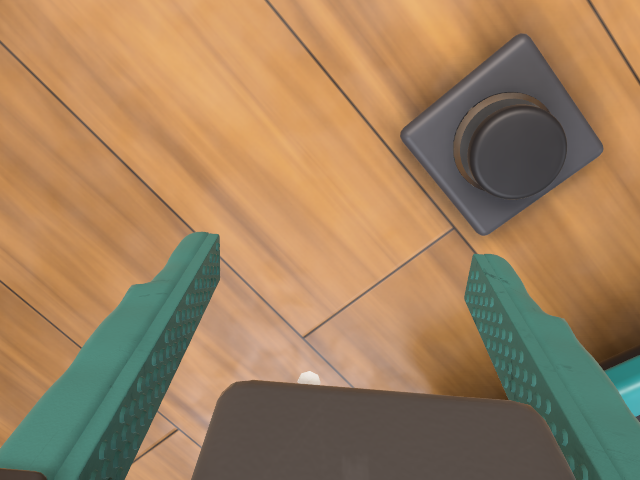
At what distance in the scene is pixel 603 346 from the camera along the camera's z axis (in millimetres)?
385

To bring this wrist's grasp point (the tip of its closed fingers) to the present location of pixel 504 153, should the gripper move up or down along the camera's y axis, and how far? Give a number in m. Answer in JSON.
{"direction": "up", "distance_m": 0.055}

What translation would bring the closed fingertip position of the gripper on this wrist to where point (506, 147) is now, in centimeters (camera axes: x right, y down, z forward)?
(9.2, -5.8, 10.9)

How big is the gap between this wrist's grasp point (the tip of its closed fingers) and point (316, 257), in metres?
0.198

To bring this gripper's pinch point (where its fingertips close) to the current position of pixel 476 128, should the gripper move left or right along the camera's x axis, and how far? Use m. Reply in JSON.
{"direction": "right", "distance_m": 0.078}

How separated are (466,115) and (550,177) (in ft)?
0.191

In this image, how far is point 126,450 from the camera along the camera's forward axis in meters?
0.095

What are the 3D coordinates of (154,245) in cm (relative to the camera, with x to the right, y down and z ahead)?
(-11.8, 0.4, 36.7)

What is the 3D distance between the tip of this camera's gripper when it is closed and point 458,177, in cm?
17.2

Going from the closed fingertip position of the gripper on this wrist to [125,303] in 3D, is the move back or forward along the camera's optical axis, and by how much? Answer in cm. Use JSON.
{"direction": "back", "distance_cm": 4.7}

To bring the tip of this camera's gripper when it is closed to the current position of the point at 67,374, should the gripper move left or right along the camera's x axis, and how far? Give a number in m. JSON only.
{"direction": "left", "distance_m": 0.055}

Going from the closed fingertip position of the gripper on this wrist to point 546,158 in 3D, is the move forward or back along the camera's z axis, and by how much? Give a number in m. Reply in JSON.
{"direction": "forward", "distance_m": 0.110}

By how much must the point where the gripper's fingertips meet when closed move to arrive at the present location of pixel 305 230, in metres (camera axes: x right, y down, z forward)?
(-0.018, -0.015, 0.190)

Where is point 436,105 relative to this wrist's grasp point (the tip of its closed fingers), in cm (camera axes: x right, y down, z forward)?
(6.0, -8.7, 13.3)

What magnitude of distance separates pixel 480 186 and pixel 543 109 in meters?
0.058

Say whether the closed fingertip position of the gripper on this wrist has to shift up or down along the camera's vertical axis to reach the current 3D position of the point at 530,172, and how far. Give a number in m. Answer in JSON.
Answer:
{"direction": "up", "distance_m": 0.046}

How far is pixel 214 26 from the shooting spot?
309 millimetres

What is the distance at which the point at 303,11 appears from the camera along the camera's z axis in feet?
0.998

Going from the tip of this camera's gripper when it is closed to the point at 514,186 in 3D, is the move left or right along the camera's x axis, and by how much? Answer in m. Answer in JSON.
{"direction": "right", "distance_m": 0.100}
